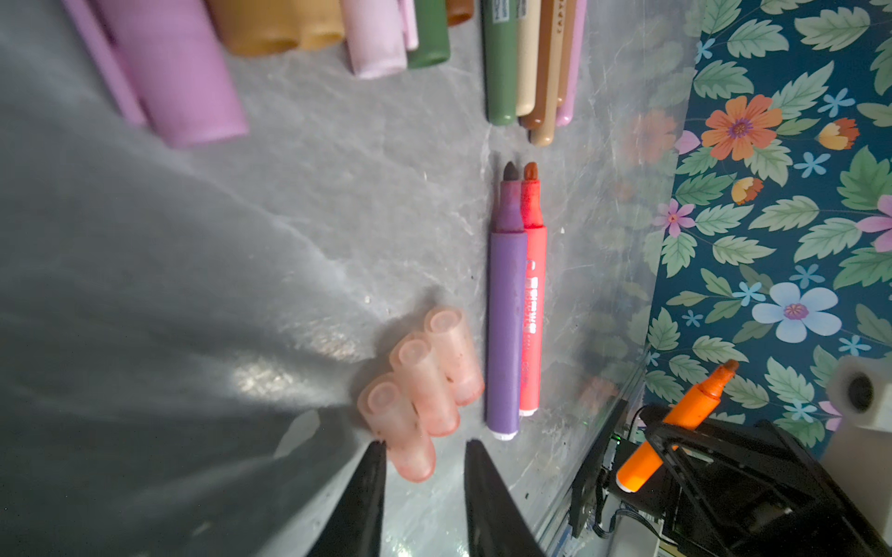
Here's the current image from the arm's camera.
Operator: Distance the end effector must still advance to draw even with the red pen at (531, 211) in millimetres?
Robot: Roughly 75 mm
Operator: How far away is the purple marker at (509, 236) from the hand's fingertips in millimetres?
Robot: Roughly 84 mm
Operator: How far is the red pen at (531, 211) laterally from where the fingertips are in millimetres?
Robot: Right: 48 mm
